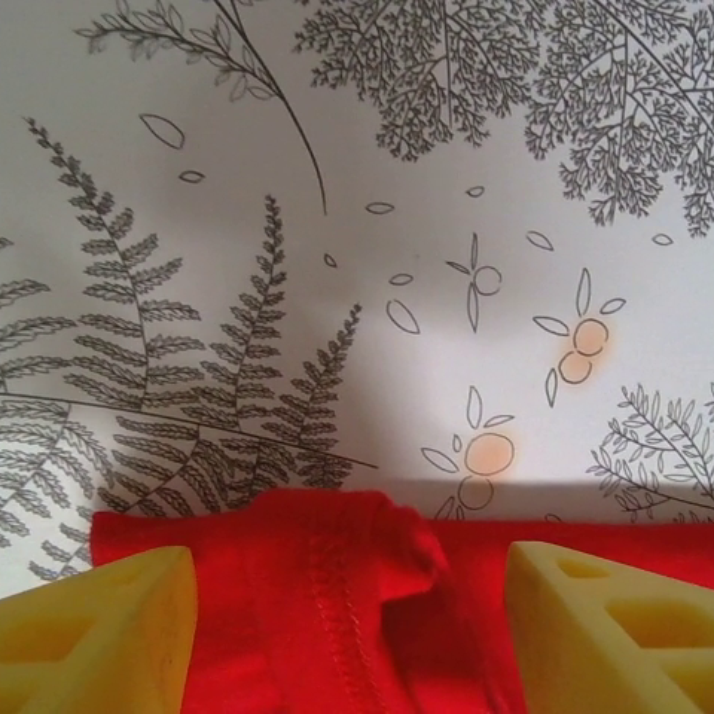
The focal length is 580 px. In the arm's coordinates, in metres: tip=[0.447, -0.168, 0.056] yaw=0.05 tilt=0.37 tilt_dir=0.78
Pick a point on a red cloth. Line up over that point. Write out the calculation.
Red cloth: at (345, 603)
Spot straight below the gripper: (329, 529)
Gap right in the picture ≈ 0.001 m
Gap up in the picture ≈ -0.013 m
Picture right, in the arm's axes = (cos(yaw), sin(yaw)) = (cos(0.05), sin(0.05)) = (0.999, 0.050)
Picture up, in the arm's axes = (-sin(yaw), cos(yaw)) = (-0.050, 0.999)
Move = gap right × picture right + gap up × picture up = 0.001 × (0.999, 0.050) + (-0.013) × (-0.050, 0.999) = (0.002, -0.013) m
Target = tip + move = (0.447, -0.168) + (0.002, -0.013) = (0.449, -0.181) m
Distance to move = √(0.002² + (-0.013)²) = 0.013 m
Lined up to begin with (within 0.02 m)? 0.013 < 0.02, so yes
